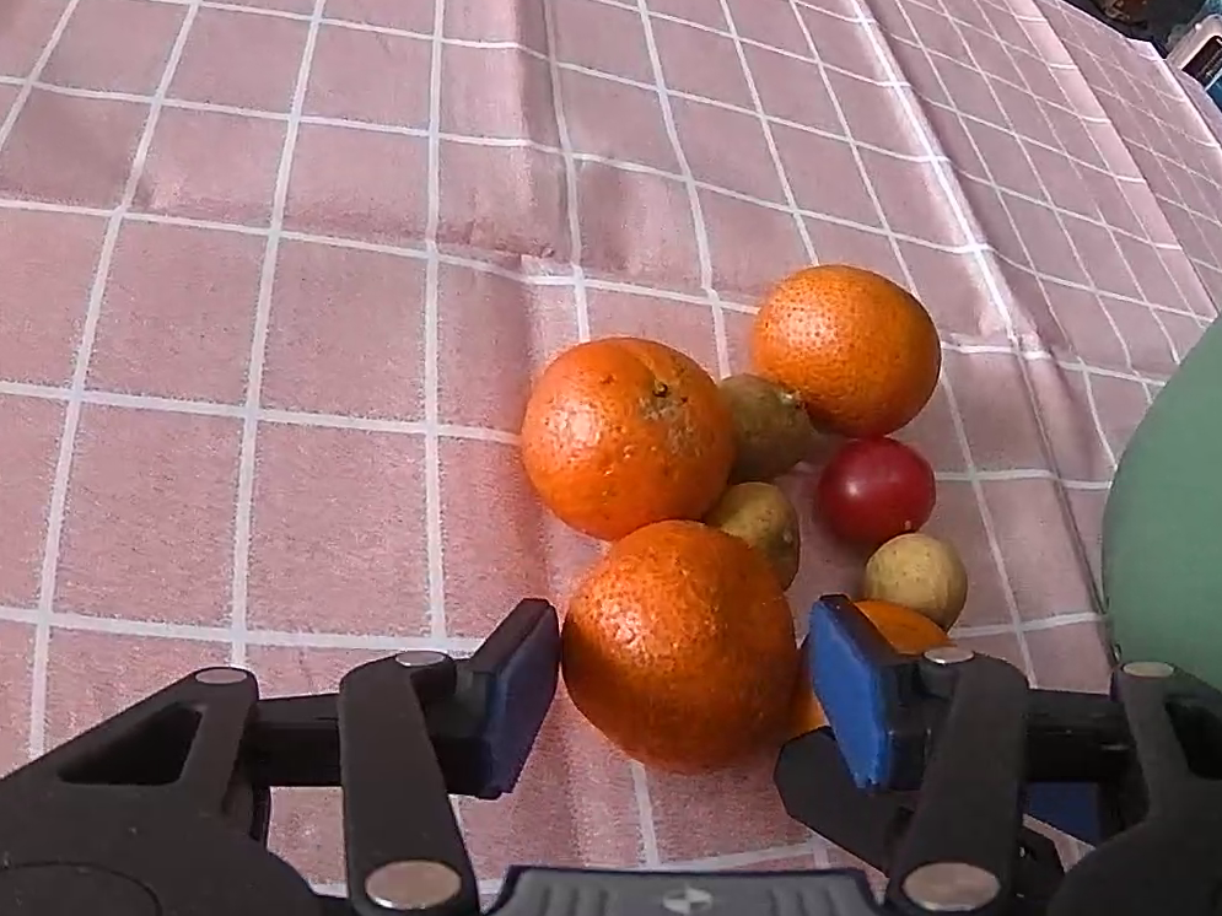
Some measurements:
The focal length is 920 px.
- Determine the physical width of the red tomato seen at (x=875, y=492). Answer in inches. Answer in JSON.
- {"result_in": 1.1}
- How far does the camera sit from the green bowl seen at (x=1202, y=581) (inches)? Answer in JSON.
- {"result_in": 7.7}
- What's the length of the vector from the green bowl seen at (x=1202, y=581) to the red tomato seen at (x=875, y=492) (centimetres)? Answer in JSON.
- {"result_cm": 8.6}
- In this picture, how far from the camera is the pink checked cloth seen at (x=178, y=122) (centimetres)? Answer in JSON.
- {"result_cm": 20.0}
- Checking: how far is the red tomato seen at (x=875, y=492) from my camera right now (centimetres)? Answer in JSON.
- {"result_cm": 21.1}
